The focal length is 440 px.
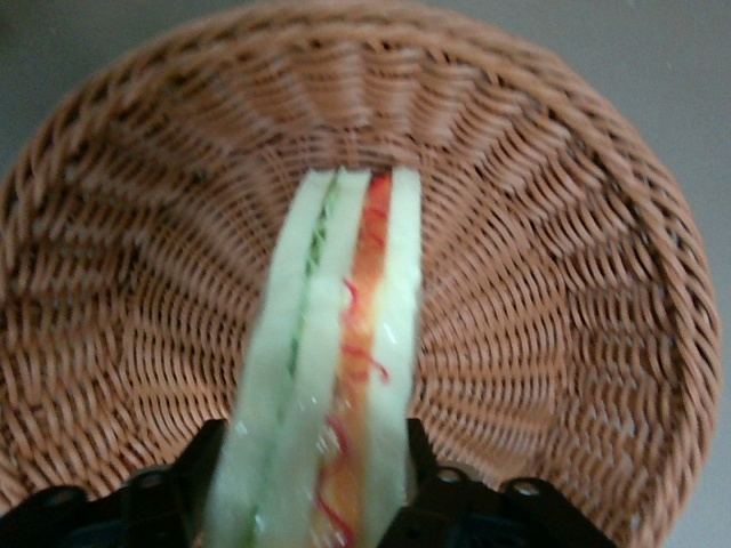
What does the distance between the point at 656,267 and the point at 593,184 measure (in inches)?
1.56

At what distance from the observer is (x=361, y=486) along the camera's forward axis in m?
0.11

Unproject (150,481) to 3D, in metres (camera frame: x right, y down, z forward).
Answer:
(-0.050, 0.046, 0.100)

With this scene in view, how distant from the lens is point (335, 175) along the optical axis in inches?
7.16

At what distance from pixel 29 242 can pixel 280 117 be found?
0.347 ft

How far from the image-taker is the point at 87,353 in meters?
0.20

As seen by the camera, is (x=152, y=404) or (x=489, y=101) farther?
(x=152, y=404)

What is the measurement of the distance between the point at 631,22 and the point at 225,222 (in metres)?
0.20

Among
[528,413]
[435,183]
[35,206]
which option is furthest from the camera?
[528,413]

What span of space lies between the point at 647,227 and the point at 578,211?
0.084 ft

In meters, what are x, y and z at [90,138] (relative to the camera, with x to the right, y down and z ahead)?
(-0.098, -0.050, 0.155)

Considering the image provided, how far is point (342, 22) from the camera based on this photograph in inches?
5.72

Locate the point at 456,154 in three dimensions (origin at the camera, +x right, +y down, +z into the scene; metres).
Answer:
(0.038, -0.054, 0.191)

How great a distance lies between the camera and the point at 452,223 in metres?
0.20

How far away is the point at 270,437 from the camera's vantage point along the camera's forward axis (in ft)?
0.39

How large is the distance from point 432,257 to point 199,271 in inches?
4.21

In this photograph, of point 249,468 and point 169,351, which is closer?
point 249,468

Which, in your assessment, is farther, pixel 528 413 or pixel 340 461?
pixel 528 413

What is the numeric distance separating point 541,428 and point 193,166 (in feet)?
0.67

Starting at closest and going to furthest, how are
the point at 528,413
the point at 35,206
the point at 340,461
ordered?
the point at 340,461, the point at 35,206, the point at 528,413

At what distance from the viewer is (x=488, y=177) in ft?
0.63

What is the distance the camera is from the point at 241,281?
0.677ft

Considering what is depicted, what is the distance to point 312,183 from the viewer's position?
0.18 m
